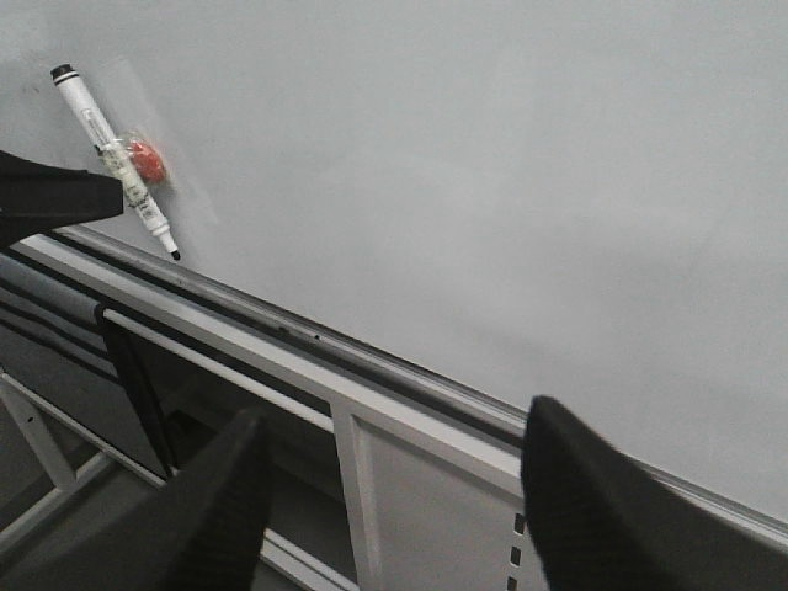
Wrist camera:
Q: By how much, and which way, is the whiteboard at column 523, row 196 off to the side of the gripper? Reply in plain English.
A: 5.5 cm right.
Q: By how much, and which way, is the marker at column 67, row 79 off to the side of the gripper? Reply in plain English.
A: 21.0 cm left.
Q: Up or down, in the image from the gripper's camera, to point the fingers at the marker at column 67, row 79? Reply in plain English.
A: Head up to aim at the marker at column 67, row 79.
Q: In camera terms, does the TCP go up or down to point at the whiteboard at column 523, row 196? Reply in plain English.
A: Up, toward the whiteboard at column 523, row 196.
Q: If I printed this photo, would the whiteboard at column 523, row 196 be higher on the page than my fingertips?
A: Yes.
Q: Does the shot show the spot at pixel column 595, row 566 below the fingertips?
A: Yes.
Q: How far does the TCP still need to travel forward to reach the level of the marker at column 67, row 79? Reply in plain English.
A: About 31.8 cm, forward only.
